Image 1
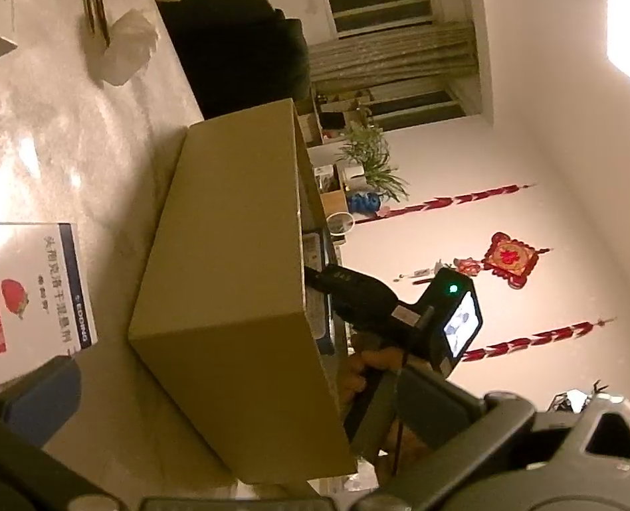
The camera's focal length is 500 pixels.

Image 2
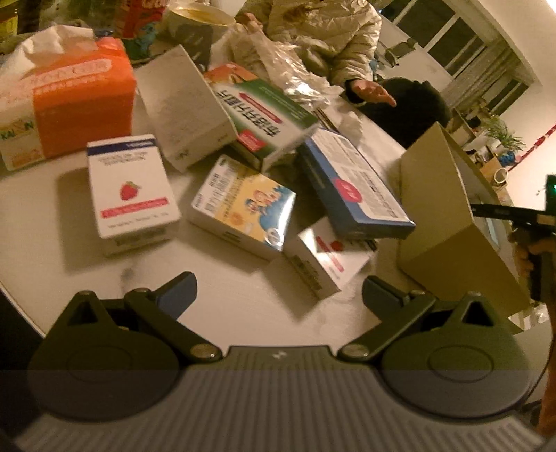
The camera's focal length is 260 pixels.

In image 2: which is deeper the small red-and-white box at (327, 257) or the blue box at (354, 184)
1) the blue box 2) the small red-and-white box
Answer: 1
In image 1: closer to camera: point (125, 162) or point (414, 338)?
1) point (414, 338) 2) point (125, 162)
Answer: 2
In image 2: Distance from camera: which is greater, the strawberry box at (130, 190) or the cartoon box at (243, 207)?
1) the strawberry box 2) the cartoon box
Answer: 2
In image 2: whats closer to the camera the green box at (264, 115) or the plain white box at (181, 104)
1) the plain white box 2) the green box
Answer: 1
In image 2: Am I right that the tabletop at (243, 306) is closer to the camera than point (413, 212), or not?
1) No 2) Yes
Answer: 2
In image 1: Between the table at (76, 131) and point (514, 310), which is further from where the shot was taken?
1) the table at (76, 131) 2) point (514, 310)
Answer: 2
